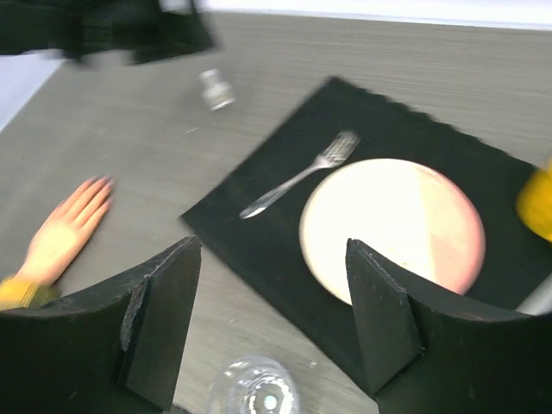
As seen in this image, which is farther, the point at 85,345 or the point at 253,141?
the point at 253,141

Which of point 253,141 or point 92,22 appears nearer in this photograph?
point 92,22

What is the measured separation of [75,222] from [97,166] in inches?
5.00

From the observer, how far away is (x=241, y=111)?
58.3 centimetres

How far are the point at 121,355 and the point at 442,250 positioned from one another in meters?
0.39

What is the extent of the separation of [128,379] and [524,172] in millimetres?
499

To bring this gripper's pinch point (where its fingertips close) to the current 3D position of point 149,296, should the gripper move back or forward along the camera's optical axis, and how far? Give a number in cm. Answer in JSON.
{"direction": "back", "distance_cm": 5.5}

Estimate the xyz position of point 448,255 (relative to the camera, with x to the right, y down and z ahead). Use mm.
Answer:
(198, 57, 390)

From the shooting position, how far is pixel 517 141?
455 millimetres

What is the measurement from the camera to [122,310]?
7.8 centimetres

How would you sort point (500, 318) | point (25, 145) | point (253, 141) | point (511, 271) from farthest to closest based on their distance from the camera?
point (25, 145)
point (253, 141)
point (511, 271)
point (500, 318)

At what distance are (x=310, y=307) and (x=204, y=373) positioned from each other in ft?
0.47

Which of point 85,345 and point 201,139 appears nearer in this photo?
point 85,345

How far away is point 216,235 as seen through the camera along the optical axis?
46.5cm

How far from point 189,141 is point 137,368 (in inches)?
20.56

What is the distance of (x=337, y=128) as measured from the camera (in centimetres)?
51.6

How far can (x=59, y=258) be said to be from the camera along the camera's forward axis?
47.7 centimetres

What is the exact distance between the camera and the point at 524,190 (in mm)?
412

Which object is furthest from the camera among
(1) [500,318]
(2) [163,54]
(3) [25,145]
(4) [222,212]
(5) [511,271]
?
(3) [25,145]

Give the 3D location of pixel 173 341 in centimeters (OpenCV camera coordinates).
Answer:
(-3.7, 4.8, 11.9)

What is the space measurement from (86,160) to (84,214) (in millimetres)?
134

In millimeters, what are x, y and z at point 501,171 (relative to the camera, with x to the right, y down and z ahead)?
(290, -46, 433)

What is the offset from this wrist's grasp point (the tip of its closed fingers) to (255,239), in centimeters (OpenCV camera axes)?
(-2.6, 2.6, 30.3)

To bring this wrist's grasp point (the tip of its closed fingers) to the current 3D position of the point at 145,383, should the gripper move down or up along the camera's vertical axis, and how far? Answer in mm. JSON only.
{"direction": "down", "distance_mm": 31}

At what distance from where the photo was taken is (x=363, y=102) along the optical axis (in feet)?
1.75

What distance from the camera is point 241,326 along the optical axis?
40.9cm

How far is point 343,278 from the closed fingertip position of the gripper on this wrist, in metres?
0.27
